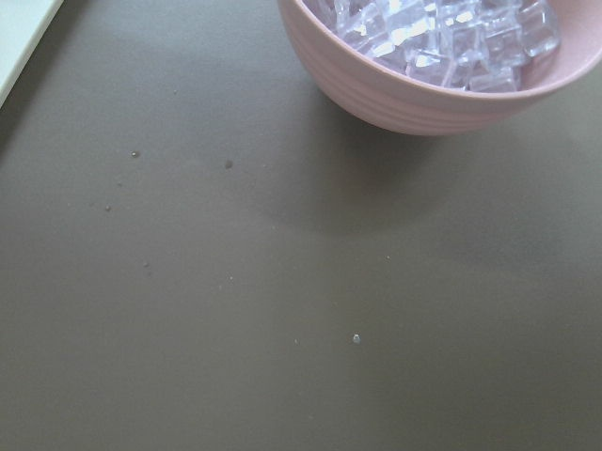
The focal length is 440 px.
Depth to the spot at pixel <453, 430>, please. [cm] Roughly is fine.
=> It's 27 centimetres away.
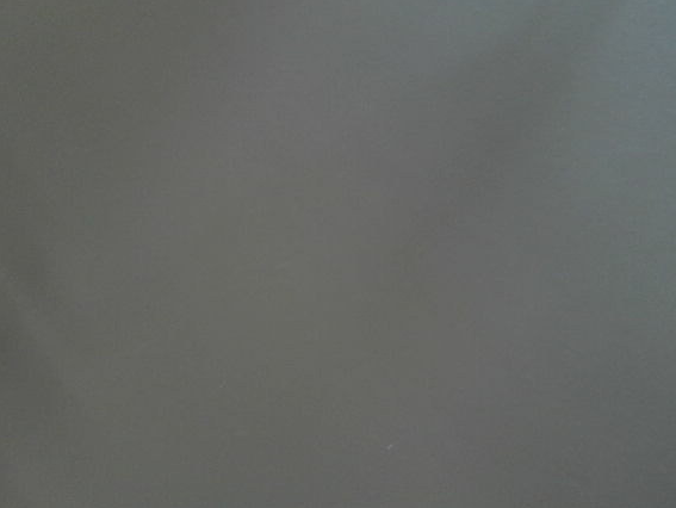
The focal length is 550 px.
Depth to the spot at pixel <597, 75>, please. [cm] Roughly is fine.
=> It's 34 centimetres away.
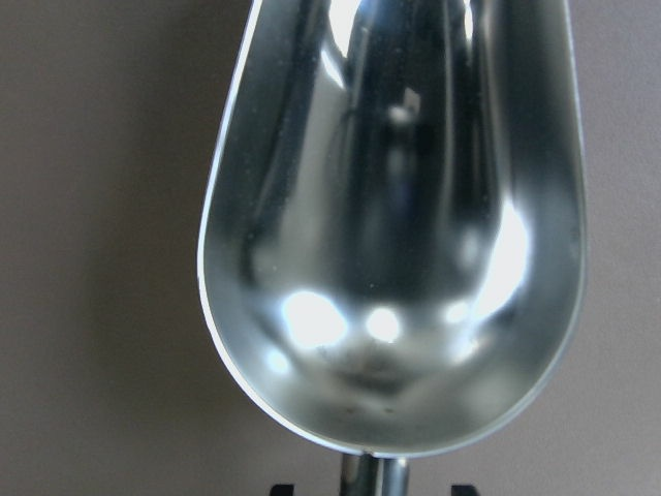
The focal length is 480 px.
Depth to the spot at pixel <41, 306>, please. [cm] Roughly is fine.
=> It's 16 centimetres away.
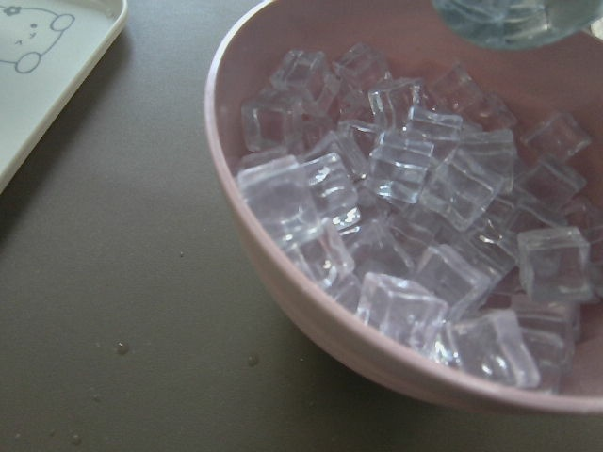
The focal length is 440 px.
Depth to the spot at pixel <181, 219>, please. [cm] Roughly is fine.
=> It's 23 centimetres away.
